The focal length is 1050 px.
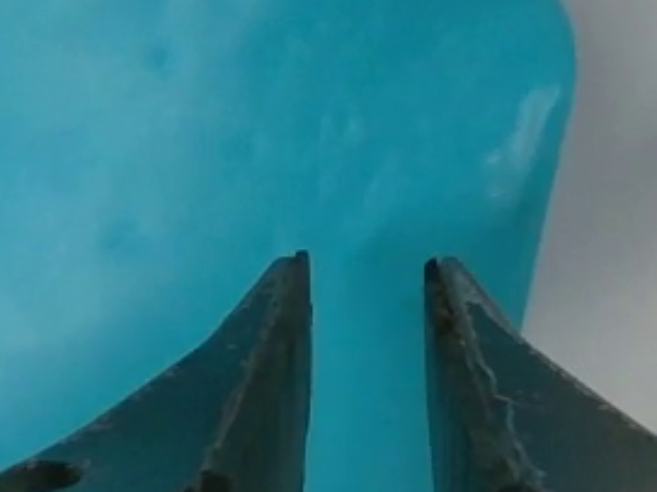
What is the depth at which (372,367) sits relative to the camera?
17.8 cm

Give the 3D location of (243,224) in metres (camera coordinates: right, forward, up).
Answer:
(-0.013, 0.172, 0.004)

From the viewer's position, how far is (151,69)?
16.4cm

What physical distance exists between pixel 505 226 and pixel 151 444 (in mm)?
102

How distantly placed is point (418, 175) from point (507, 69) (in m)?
0.022

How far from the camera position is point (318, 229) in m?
0.172

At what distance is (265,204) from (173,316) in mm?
24

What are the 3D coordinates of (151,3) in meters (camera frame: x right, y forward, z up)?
(-0.027, 0.161, 0.038)

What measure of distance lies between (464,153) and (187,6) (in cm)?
5.0

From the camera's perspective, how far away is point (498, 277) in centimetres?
17.8

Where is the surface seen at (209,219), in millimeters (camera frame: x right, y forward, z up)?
(-19, 171, 5)

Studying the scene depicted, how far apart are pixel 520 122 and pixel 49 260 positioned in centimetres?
8.0

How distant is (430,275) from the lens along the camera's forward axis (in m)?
0.144

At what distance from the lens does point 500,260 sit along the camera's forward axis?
0.579 ft

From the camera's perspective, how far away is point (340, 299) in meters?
0.175

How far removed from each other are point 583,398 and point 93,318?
0.336 ft

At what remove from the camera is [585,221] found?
243 mm

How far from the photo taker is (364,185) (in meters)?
0.170
